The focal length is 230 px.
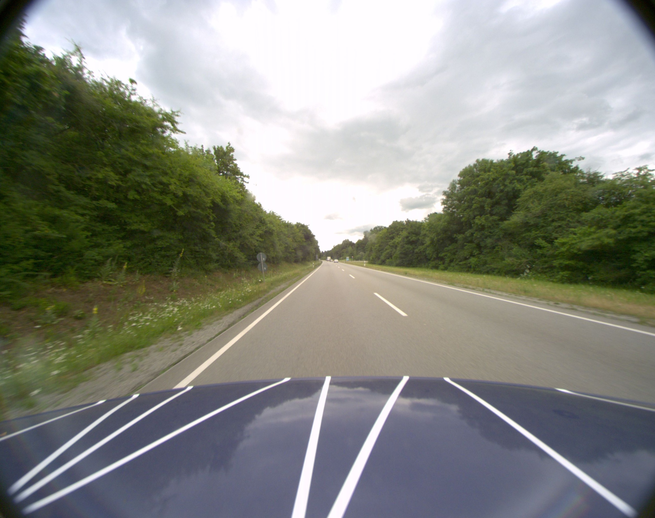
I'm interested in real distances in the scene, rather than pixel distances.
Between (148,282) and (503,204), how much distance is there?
3057cm

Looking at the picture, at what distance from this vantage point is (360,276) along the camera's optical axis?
813 inches

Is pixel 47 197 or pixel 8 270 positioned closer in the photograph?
pixel 8 270

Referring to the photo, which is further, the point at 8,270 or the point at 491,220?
the point at 491,220

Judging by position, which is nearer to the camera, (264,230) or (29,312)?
(29,312)

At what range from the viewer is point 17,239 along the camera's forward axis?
5758 millimetres

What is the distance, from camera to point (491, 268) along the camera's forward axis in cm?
2359

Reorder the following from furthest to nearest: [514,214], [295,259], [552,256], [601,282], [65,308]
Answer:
[295,259] > [514,214] > [552,256] > [601,282] > [65,308]

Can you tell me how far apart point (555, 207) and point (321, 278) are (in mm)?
19433

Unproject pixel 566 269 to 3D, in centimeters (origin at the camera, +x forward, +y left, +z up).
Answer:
(1640, -1692, -56)

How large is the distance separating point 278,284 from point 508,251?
22.2 metres

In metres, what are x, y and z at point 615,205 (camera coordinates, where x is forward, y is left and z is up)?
(17.17, -21.40, 4.18)

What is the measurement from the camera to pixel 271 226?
76.9 ft

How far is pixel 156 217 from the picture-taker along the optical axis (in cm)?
1033

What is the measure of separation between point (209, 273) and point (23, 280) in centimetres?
953

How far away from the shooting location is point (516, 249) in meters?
19.7

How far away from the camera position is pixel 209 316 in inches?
279

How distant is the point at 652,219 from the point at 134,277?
77.1ft

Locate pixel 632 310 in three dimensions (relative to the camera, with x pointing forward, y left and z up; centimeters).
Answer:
(726, -960, -153)

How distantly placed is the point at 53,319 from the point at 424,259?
4135cm

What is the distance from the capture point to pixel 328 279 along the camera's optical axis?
1817cm

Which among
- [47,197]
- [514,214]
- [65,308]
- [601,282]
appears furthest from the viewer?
[514,214]

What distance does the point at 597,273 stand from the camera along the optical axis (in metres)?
14.1
